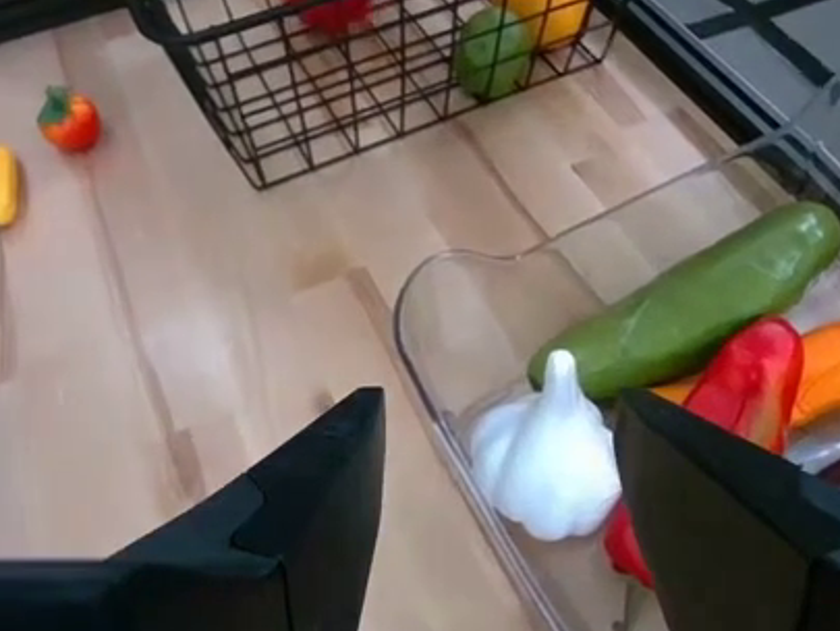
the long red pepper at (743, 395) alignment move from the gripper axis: Right 9.9cm / down 6.5cm.
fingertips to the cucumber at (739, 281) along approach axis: 17.9cm.
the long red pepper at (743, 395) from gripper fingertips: 17.5cm.
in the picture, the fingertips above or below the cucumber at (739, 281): Below.
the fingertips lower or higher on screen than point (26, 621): Higher.
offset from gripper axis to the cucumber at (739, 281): Right 11.2cm / down 3.6cm.
